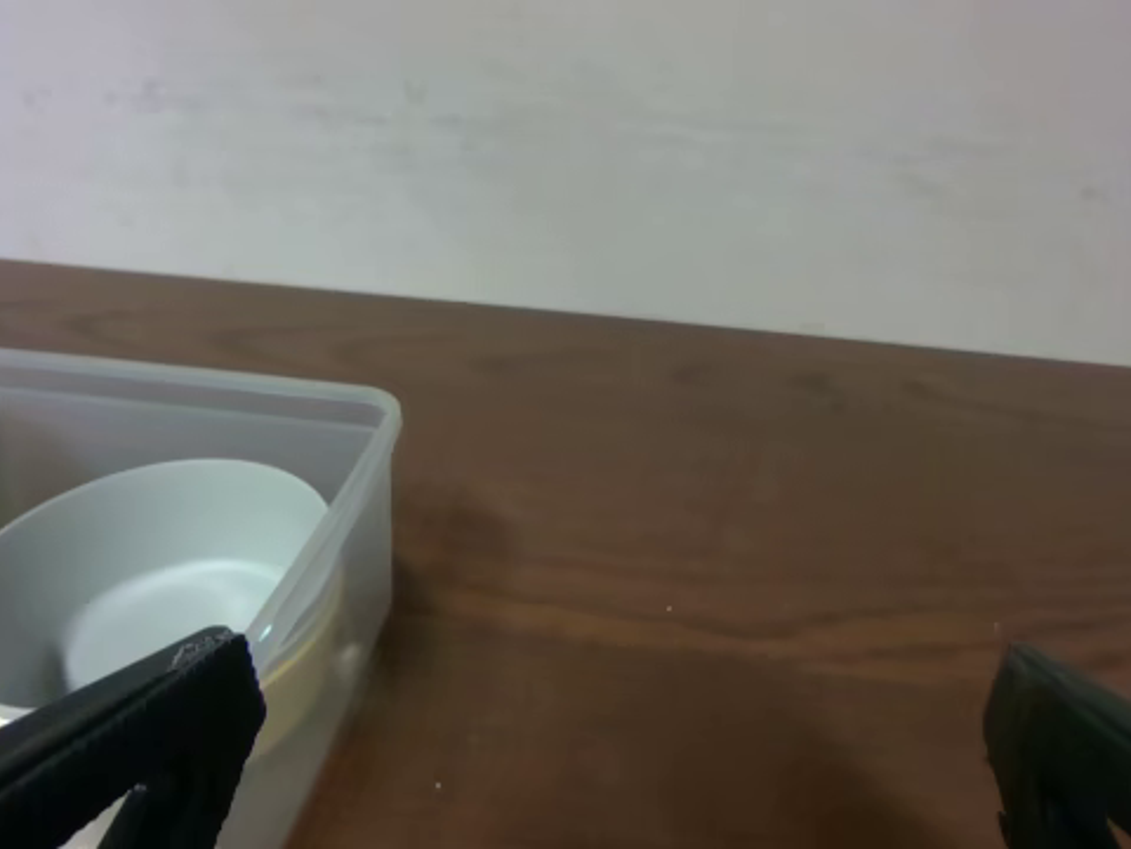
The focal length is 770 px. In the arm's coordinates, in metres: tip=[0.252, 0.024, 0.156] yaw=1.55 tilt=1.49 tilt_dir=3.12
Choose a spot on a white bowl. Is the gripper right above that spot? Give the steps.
White bowl: pixel (149, 557)
Where the gripper would land: below the image
Offset right in the image ≈ -0.180 m
Offset up in the image ≈ 0.165 m
Image right, in the arm's axes = (cos(yaw), sin(yaw)) = (cos(1.55), sin(1.55)) = (0.021, 1.000)
Image up, in the arm's axes = (-sin(yaw), cos(yaw)) = (-1.000, 0.021)
Move = offset right × image right + offset up × image up = -0.180 × (0.021, 1.000) + 0.165 × (-1.000, 0.021) = (-0.169, -0.177) m
Goal = tip + move = (0.252, 0.024) + (-0.169, -0.177) = (0.083, -0.153) m
Length of the move = √((-0.169)² + (-0.177)²) = 0.245 m
Lined up (within 0.02 m)? 0.245 ≥ 0.02, so no
